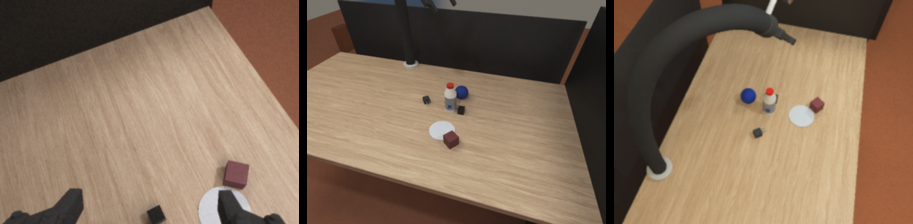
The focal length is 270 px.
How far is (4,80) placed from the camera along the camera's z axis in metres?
0.76

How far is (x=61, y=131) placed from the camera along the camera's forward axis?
667mm

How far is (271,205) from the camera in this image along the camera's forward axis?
1.727 ft

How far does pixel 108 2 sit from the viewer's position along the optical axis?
68.5 centimetres

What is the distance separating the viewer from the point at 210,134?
2.027ft

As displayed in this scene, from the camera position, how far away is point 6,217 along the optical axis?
1.911ft

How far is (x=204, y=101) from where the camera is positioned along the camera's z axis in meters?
0.66

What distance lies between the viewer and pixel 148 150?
0.62 meters
